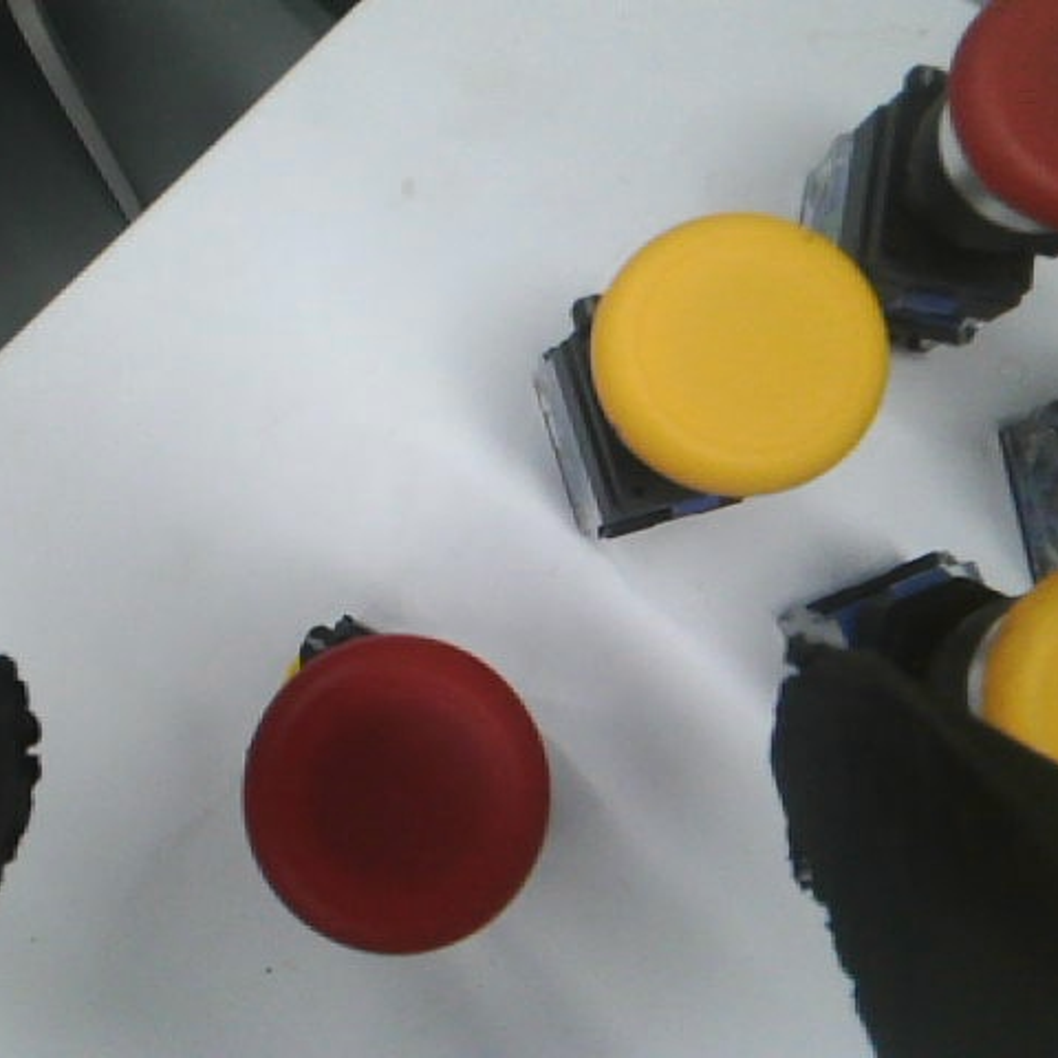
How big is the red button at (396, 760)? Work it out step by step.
Physical size ≈ 3.8 cm
Opposite edges: (396, 635), (396, 953)
Size in the image = 953 - 635 = 318 px
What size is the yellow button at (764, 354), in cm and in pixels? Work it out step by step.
Physical size ≈ 3.8 cm
Opposite edges: (594, 354), (887, 354)
Size in the image = 887 - 594 = 293 px
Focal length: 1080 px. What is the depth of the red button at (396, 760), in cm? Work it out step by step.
Distance from the camera = focal length × physical size / size in the image = 1080 × 3.8 / 318 = 12.9 cm
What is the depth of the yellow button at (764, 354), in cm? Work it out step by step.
Distance from the camera = focal length × physical size / size in the image = 1080 × 3.8 / 293 = 14.0 cm
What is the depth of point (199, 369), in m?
0.217
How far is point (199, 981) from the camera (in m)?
0.202
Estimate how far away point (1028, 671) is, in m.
0.138
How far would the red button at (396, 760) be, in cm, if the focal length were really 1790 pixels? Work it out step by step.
Distance from the camera = focal length × physical size / size in the image = 1790 × 3.8 / 318 = 21.4 cm
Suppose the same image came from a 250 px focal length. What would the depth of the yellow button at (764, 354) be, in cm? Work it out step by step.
Distance from the camera = focal length × physical size / size in the image = 250 × 3.8 / 293 = 3.2 cm
